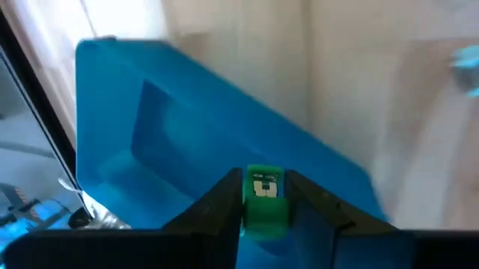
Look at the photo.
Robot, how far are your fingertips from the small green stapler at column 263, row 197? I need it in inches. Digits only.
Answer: 0.6
